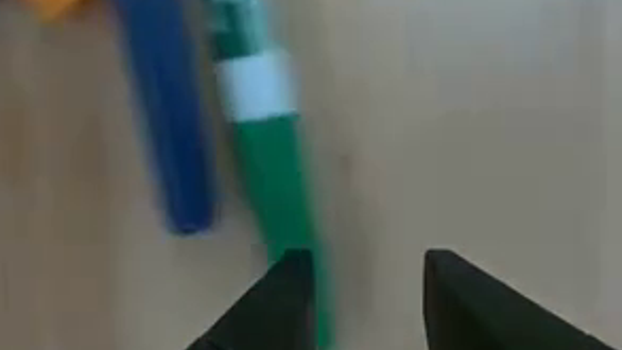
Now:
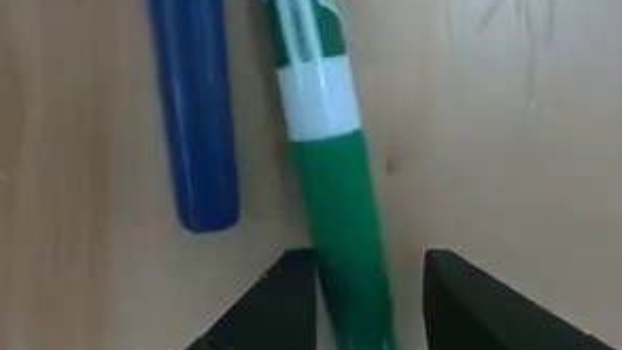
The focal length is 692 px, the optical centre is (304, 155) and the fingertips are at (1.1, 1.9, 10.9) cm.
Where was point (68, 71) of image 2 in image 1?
[67, 111]
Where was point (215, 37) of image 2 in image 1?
[183, 77]
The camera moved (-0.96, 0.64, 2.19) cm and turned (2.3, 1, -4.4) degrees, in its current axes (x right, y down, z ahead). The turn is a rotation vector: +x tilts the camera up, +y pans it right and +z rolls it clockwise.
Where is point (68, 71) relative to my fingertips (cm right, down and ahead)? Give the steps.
Match in image 1: (67, 111)
Lens distortion: small
Corrected for the turn = (67, 111) rotated by (-2.3, -1, 4.4) degrees = (57, 120)
Parallax in y = 120 − 71 = 49 px
Pixels from centre = 120 − 155 = -35 px
Depth = (focal length × move down − pixels from centre × move ahead) / parallax = (692 × 0.64 − (-35) × 2.19) / 49 = (442.88 − (-76.65)) / 49 = 519.53 / 49 = 10.6 cm
Right of the camera = (x − centre x) × depth / focal length = (68 − 304) × 10.6 / 692 = -3.6 cm
Down from the camera = (y − centre y) × depth / focal length = (71 − 155) × 10.6 / 692 = -1.3 cm
Offset = (right, down, depth) − fingertips = (-3.6, -1.3, 10.6) − (1.1, 1.9, 10.9) = (-4.7, -3.2, -0.3) cm
Between the fingers? no
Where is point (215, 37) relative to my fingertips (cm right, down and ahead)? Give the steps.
Match in image 1: (183, 77)
Lens distortion: small
Corrected for the turn = (183, 77) rotated by (-2.3, -1, 4.4) degrees = (176, 95)
Parallax in y = 95 − 37 = 58 px
Pixels from centre = 95 − 155 = -60 px
Depth = (focal length × move down − pixels from centre × move ahead) / parallax = (692 × 0.64 − (-60) × 2.19) / 58 = (442.88 − (-131.4)) / 58 = 574.28 / 58 = 9.9 cm
Right of the camera = (x − centre x) × depth / focal length = (215 − 304) × 9.9 / 692 = -1.3 cm
Down from the camera = (y − centre y) × depth / focal length = (37 − 155) × 9.9 / 692 = -1.7 cm
Offset = (right, down, depth) − fingertips = (-1.3, -1.7, 9.9) − (1.1, 1.9, 10.9) = (-2.4, -3.6, -1.0) cm
Between the fingers? no
